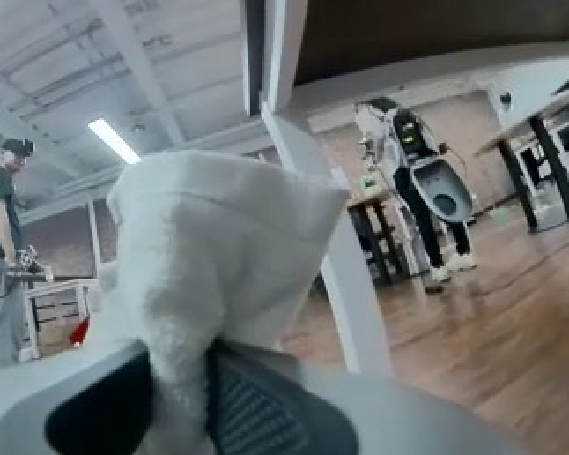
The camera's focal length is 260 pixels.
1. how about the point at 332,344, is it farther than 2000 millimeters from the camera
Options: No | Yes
No
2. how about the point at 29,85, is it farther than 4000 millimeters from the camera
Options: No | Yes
No
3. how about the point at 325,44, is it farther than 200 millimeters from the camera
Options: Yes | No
Yes
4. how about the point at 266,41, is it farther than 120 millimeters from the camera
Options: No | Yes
Yes
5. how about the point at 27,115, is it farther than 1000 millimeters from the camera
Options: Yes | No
Yes
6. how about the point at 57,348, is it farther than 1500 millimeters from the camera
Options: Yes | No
Yes
